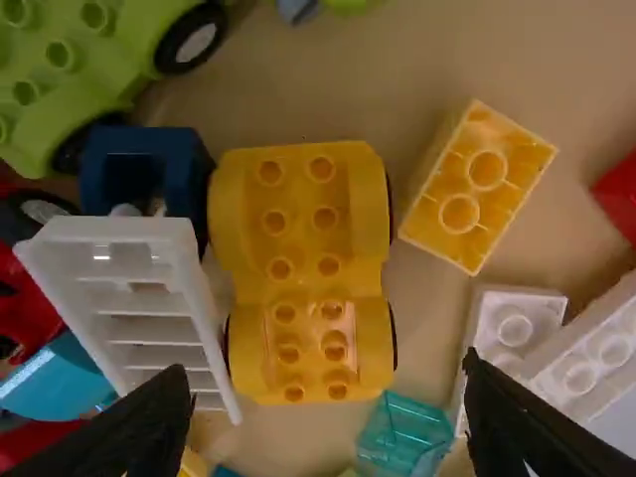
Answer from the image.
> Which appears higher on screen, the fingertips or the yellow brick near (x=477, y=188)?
The yellow brick near (x=477, y=188) is higher in the shot.
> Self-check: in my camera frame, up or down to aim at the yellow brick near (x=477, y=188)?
Judging by the wrist camera, the tool tip reaches alignment with the yellow brick near (x=477, y=188) by moving up.
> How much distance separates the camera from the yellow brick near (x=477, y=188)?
Looking through the camera, the yellow brick near (x=477, y=188) is about 125 mm away.
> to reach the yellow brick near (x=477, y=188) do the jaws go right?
Yes.
